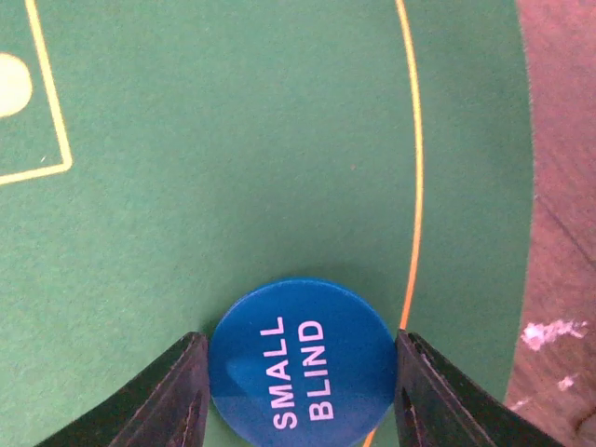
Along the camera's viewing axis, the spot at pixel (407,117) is 4.1 in out.
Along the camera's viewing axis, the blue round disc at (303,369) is 3.5 in out.
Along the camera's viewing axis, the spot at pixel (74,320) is 3.6 in out.
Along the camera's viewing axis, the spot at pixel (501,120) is 4.2 in out.
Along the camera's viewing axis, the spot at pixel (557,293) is 4.3 in out.
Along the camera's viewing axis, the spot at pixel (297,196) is 3.9 in out.
